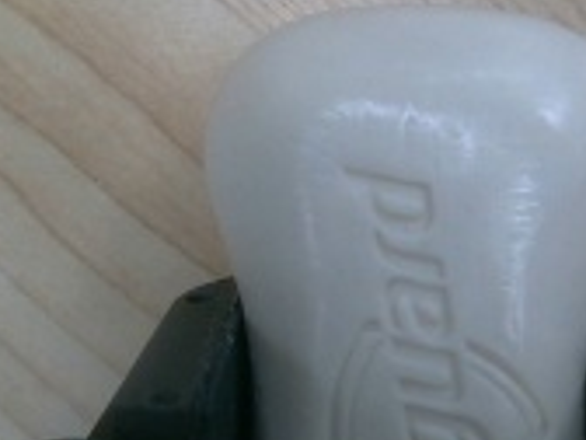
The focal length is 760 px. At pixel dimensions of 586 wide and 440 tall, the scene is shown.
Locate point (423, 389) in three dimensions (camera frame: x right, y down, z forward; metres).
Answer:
(0.013, 0.017, 0.075)

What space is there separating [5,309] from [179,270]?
0.084 feet

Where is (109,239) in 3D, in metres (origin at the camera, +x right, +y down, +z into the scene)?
(-0.026, 0.003, 0.111)

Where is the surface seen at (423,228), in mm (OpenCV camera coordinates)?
(13, 1, 74)

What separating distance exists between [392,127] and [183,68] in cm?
4.6

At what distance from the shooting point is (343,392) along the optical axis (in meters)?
0.076

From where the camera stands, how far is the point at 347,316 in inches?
2.99

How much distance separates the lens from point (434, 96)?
0.245 ft

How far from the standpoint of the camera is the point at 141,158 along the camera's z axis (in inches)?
4.36

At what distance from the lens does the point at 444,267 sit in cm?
7.4

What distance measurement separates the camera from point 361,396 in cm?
7.6

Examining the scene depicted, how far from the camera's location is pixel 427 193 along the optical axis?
74mm

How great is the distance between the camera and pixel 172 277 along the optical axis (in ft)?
0.358

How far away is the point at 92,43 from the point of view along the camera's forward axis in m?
0.113

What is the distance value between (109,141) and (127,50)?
13 mm
